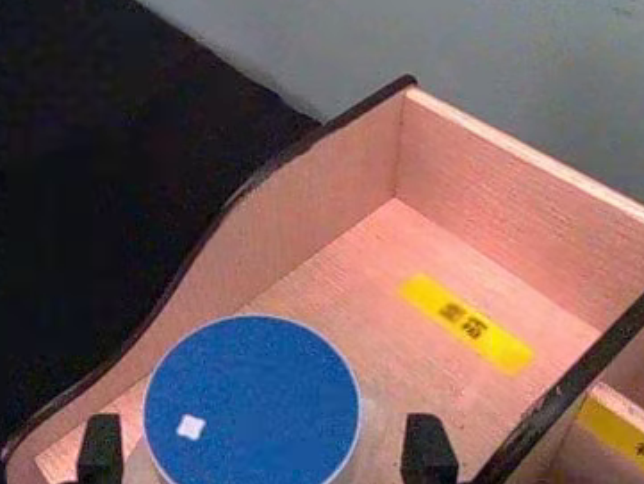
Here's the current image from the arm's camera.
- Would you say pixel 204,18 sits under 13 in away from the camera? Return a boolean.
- False
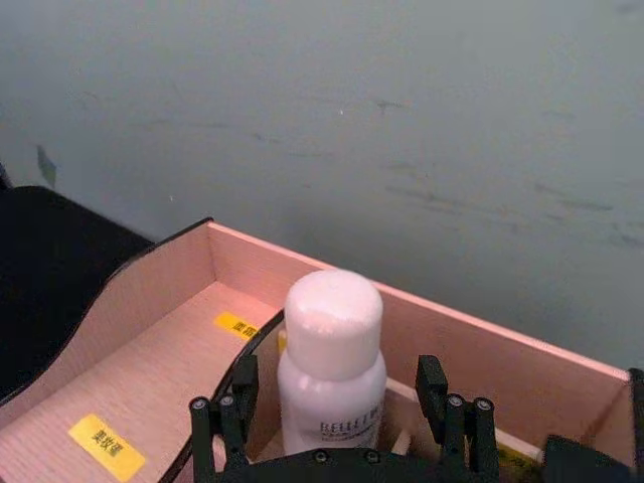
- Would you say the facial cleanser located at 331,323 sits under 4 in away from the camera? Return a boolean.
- False
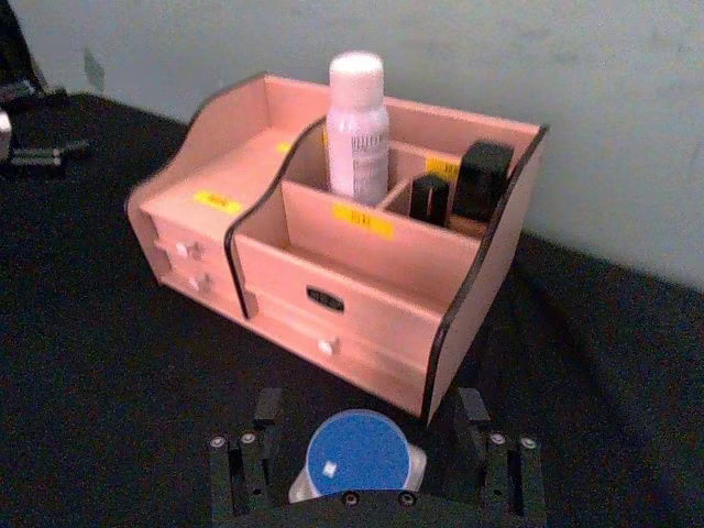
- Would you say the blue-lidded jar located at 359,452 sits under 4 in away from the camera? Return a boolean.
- False
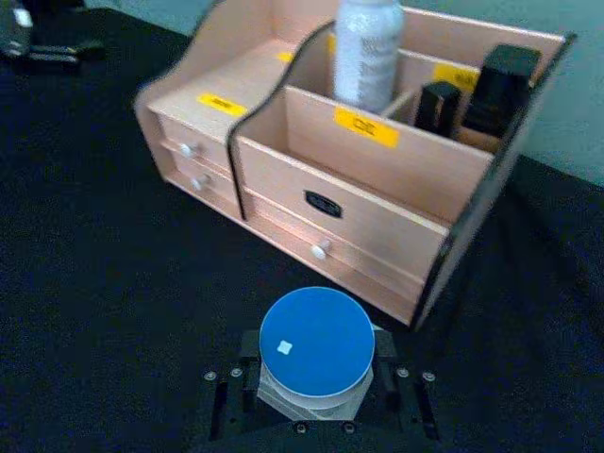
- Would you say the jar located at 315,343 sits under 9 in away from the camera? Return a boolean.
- True
